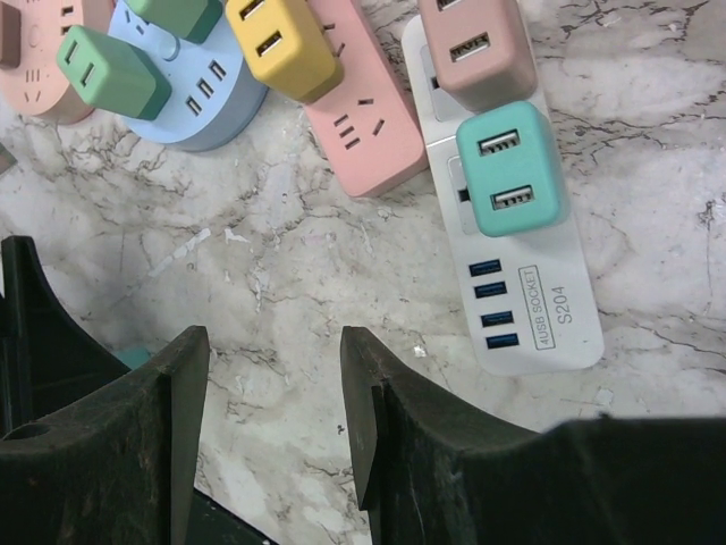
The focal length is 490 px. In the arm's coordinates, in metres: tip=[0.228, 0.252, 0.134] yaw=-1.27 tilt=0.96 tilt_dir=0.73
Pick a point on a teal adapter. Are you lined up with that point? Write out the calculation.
Teal adapter: at (508, 167)
Going straight down, the gripper lands at: (402, 304)
Gap right in the image ≈ 0.060 m
Gap up in the image ≈ 0.052 m
Image right, in the arm's axes = (cos(yaw), sin(yaw)) = (cos(-1.27), sin(-1.27)) = (0.296, -0.955)
Image up, in the arm's axes = (-sin(yaw), cos(yaw)) = (0.955, 0.296)
Move = gap right × image right + gap up × image up = 0.060 × (0.296, -0.955) + 0.052 × (0.955, 0.296) = (0.067, -0.042) m
Goal = tip + move = (0.228, 0.252) + (0.067, -0.042) = (0.295, 0.210) m
Distance to move = √(0.067² + (-0.042)²) = 0.079 m
Lined up (within 0.02 m)? 0.079 ≥ 0.02, so no
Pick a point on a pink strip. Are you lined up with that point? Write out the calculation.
Pink strip: at (359, 97)
Going straight down, the gripper lands at: (402, 304)
Gap right in the image ≈ -0.010 m
Gap up in the image ≈ 0.098 m
Image right, in the arm's axes = (cos(yaw), sin(yaw)) = (cos(-1.27), sin(-1.27)) = (0.296, -0.955)
Image up, in the arm's axes = (-sin(yaw), cos(yaw)) = (0.955, 0.296)
Move = gap right × image right + gap up × image up = -0.010 × (0.296, -0.955) + 0.098 × (0.955, 0.296) = (0.091, 0.039) m
Goal = tip + move = (0.228, 0.252) + (0.091, 0.039) = (0.319, 0.291) m
Distance to move = √(0.091² + 0.039²) = 0.099 m
Lined up (within 0.02 m)? 0.099 ≥ 0.02, so no
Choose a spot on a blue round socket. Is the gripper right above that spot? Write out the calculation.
Blue round socket: at (188, 97)
Going straight down, the gripper lands at: (402, 304)
Gap right in the image ≈ -0.112 m
Gap up in the image ≈ 0.114 m
Image right, in the arm's axes = (cos(yaw), sin(yaw)) = (cos(-1.27), sin(-1.27)) = (0.296, -0.955)
Image up, in the arm's axes = (-sin(yaw), cos(yaw)) = (0.955, 0.296)
Move = gap right × image right + gap up × image up = -0.112 × (0.296, -0.955) + 0.114 × (0.955, 0.296) = (0.076, 0.141) m
Goal = tip + move = (0.228, 0.252) + (0.076, 0.141) = (0.304, 0.393) m
Distance to move = √(0.076² + 0.141²) = 0.160 m
Lined up (within 0.02 m)? 0.160 ≥ 0.02, so no
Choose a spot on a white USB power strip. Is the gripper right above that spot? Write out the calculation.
White USB power strip: at (524, 273)
Going straight down, the gripper lands at: (402, 304)
Gap right in the image ≈ 0.060 m
Gap up in the image ≈ 0.018 m
Image right, in the arm's axes = (cos(yaw), sin(yaw)) = (cos(-1.27), sin(-1.27)) = (0.296, -0.955)
Image up, in the arm's axes = (-sin(yaw), cos(yaw)) = (0.955, 0.296)
Move = gap right × image right + gap up × image up = 0.060 × (0.296, -0.955) + 0.018 × (0.955, 0.296) = (0.035, -0.052) m
Goal = tip + move = (0.228, 0.252) + (0.035, -0.052) = (0.263, 0.200) m
Distance to move = √(0.035² + (-0.052)²) = 0.063 m
Lined up (within 0.02 m)? 0.063 ≥ 0.02, so no
